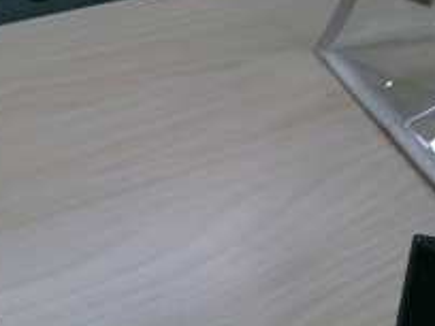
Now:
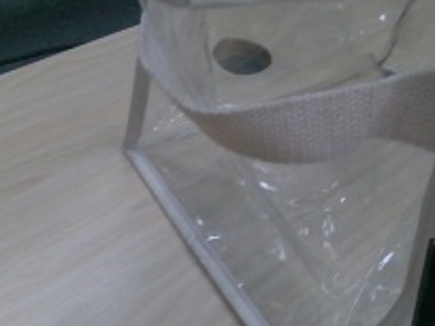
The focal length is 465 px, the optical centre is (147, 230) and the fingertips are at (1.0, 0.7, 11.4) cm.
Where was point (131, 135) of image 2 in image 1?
[328, 35]
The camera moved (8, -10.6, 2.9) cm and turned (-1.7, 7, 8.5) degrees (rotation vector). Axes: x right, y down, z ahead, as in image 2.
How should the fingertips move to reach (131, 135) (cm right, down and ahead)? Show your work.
In image 1: (328, 35)
Lens distortion: small
With the camera's turn undone = (328, 35) rotated by (1.7, -7, -8.5) degrees = (237, 6)
Shift in y = 6 − 135 = -129 px
Pixels from centre = 6 − 230 = -224 px
Depth = (focal length × move down − pixels from centre × move ahead) / shift = (465 × (-10.6) − (-224) × 2.9) / (-129) = (-4929 − (-649.6)) / (-129) = -4279.4 / (-129) = 33.2 cm
Right of the camera = (x − centre x) × depth / focal length = (131 − 147) × 33.2 / 465 = -1.1 cm
Down from the camera = (y − centre y) × depth / focal length = (135 − 230) × 33.2 / 465 = -6.8 cm
Offset = (right, down, depth) − fingertips = (-1.1, -6.8, 33.2) − (1.0, 0.7, 11.4) = (-2.1, -7.5, 21.8) cm
Is that point where the fingertips would close? no
